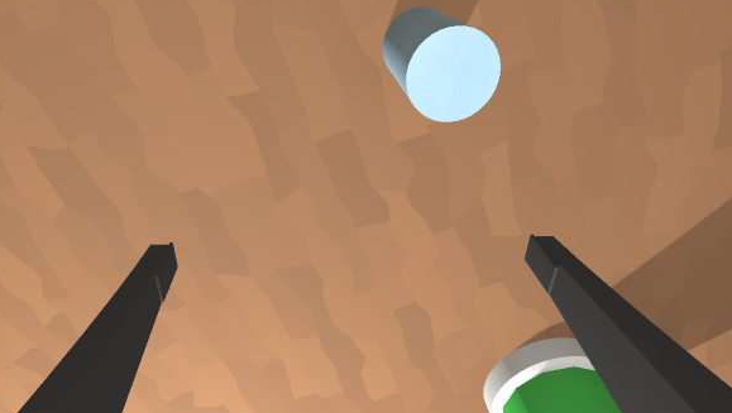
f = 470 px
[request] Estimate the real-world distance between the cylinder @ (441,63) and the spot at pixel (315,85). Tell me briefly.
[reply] Around 0.080 m, point to point.
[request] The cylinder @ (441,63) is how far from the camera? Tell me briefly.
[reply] 0.173 m, roughly.
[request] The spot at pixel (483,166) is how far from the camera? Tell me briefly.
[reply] About 0.264 m from the camera.
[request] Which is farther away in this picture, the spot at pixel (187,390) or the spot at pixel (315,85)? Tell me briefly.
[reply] Farther: the spot at pixel (187,390)
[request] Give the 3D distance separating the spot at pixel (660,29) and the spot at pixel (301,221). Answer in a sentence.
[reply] It comes to 0.198 m.
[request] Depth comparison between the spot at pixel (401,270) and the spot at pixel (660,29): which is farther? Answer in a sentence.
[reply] My answer is the spot at pixel (401,270).
